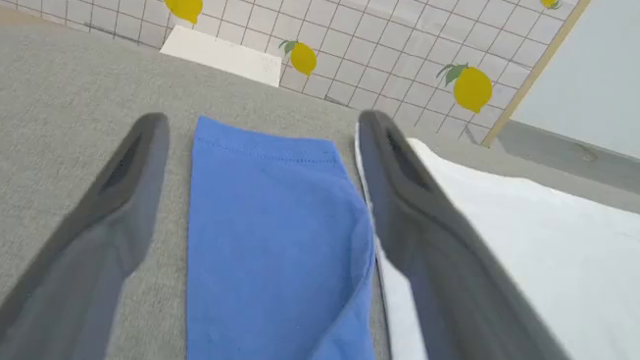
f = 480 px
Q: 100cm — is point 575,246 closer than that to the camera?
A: Yes
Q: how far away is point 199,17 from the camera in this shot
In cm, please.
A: 87.0
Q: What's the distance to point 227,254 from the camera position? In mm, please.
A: 268
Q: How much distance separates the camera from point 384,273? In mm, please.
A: 292
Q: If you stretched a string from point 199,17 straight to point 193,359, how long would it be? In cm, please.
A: 77.5
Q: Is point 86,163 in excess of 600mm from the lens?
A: No
